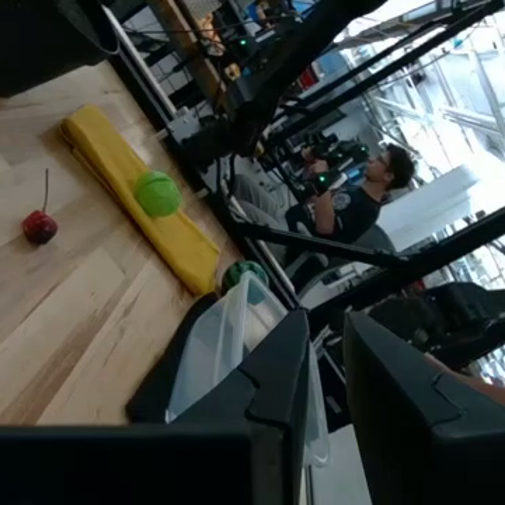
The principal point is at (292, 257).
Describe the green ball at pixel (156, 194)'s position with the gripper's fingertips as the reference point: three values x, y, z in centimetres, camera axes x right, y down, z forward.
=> -15.8, -8.7, 38.6
